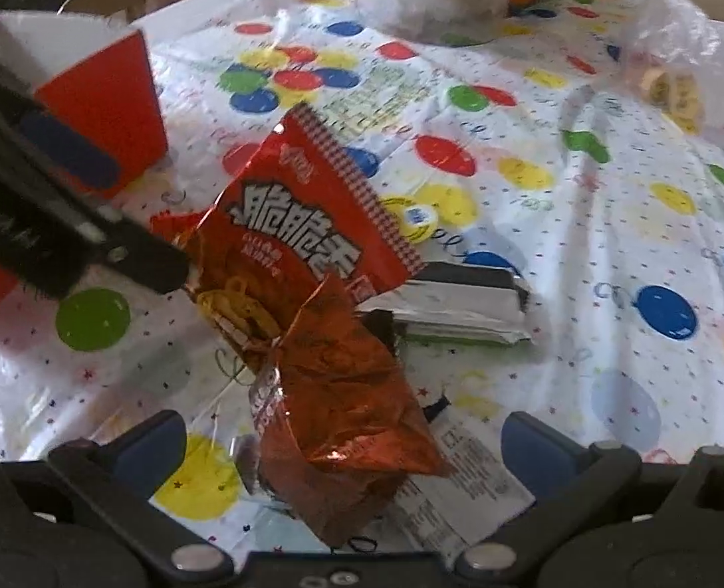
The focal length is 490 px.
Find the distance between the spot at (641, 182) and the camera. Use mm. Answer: 381 mm
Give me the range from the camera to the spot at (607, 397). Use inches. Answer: 9.8 in
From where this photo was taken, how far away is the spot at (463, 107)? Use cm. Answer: 42.1 cm
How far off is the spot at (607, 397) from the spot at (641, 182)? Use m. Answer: 0.232 m
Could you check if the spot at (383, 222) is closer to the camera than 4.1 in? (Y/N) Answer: N
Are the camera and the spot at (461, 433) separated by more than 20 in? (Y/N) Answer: N
